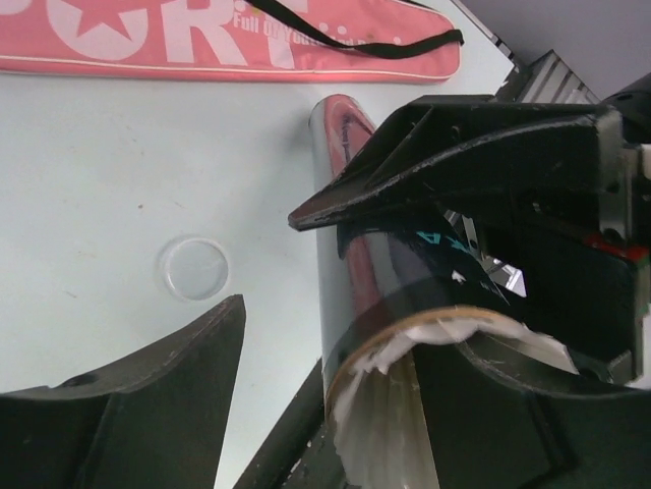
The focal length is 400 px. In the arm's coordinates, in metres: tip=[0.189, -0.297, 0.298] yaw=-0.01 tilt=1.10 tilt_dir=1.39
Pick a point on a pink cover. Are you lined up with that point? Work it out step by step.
Pink cover: at (188, 40)
Going straight down, the gripper lands at: (324, 294)
Gap right in the image ≈ -0.069 m
Gap up in the image ≈ 0.294 m
Image right, in the arm's axes = (cos(yaw), sin(yaw)) = (cos(-0.01), sin(-0.01)) = (1.000, -0.010)
Image up, in the arm's axes = (-sin(yaw), cos(yaw)) = (0.010, 1.000)
Move = gap right × image right + gap up × image up = -0.069 × (1.000, -0.010) + 0.294 × (0.010, 1.000) = (-0.066, 0.295) m
New position = tip + move = (0.189, -0.297) + (-0.066, 0.295) = (0.123, -0.002) m
Distance to move = √((-0.066)² + 0.295²) = 0.302 m
Lined up (within 0.02 m)? 0.302 ≥ 0.02, so no
